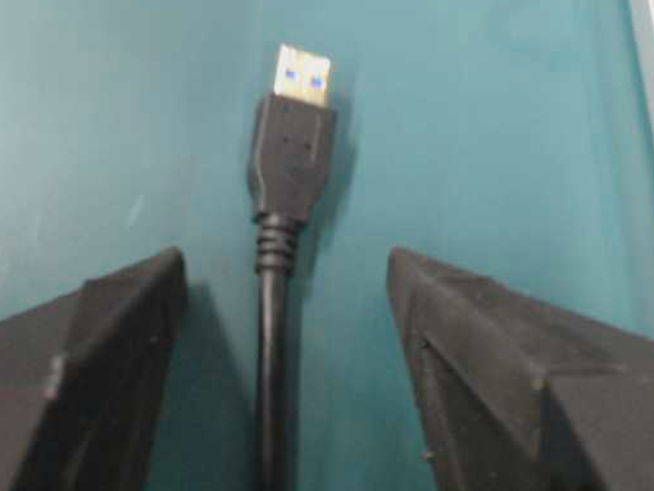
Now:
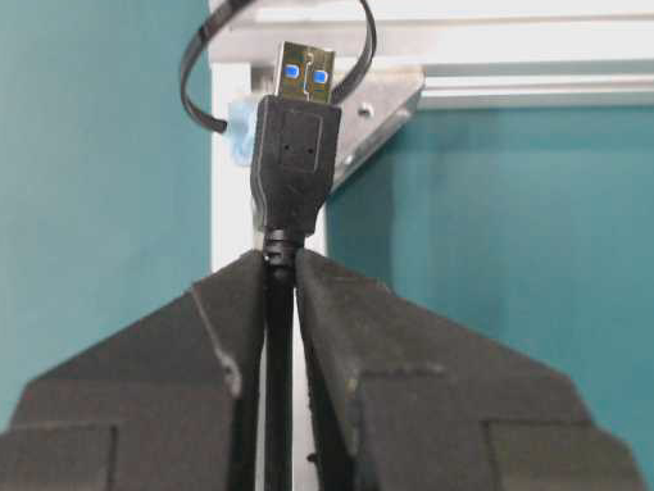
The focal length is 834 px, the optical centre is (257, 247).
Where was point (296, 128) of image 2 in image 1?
moved
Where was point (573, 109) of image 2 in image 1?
out of view
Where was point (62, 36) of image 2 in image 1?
out of view
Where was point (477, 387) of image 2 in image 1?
on the gripper
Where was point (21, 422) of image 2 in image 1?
on the gripper
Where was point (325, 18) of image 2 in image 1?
out of view
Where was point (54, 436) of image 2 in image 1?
on the gripper
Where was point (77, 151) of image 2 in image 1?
out of view
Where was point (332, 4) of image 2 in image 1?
out of view
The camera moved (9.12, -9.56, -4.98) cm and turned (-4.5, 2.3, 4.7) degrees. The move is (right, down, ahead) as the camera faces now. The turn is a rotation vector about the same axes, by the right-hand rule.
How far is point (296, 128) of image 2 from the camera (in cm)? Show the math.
Same point in image 1: it moved, so can't triangulate
Depth by eye ≈ 15.9 cm
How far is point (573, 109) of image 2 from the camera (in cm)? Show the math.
Same point in image 1: out of view, so can't triangulate
Depth by eye ≈ 24.7 cm
